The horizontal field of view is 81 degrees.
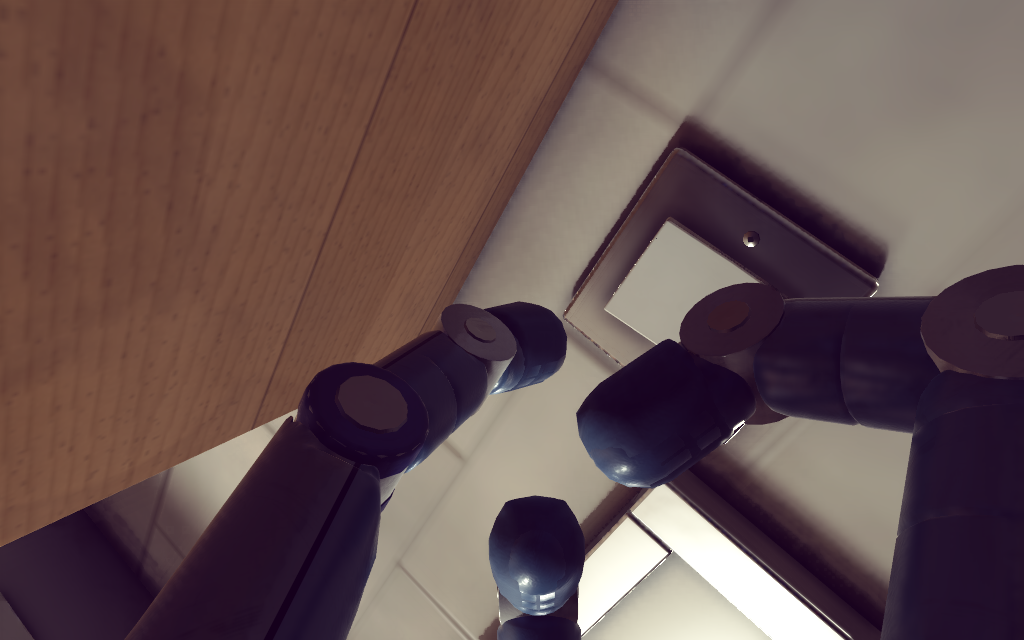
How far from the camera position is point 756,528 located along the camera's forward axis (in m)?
0.25

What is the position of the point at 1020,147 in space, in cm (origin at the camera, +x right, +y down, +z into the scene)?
(15.4, -5.2, 18.1)

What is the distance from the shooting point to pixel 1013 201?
184 mm

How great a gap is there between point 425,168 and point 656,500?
6.40 inches

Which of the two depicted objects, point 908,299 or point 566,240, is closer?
point 908,299

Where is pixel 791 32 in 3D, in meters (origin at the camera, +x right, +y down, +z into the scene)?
(0.095, -0.097, 0.202)

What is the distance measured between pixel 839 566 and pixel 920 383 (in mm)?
209

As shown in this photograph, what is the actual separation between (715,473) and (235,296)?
0.20 m

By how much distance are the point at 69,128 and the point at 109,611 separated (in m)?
0.59

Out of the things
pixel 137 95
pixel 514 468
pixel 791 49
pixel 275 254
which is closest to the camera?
pixel 137 95

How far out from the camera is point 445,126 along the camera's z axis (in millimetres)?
189

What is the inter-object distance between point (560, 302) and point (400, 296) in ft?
0.24

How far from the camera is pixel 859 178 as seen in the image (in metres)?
0.20

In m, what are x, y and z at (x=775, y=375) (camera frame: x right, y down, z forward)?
(0.036, 0.008, 0.082)

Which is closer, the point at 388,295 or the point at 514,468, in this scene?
the point at 388,295

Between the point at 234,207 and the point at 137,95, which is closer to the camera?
the point at 137,95

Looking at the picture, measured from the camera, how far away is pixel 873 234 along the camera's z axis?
0.20 meters

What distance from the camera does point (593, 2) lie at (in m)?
0.21

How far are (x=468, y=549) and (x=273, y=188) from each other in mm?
252

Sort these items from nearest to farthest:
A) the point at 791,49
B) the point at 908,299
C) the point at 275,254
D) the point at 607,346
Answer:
the point at 908,299, the point at 275,254, the point at 791,49, the point at 607,346

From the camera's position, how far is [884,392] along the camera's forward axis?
7.2 centimetres

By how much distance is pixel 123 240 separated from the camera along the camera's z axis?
12.4 cm

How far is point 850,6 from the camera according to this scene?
0.19 m
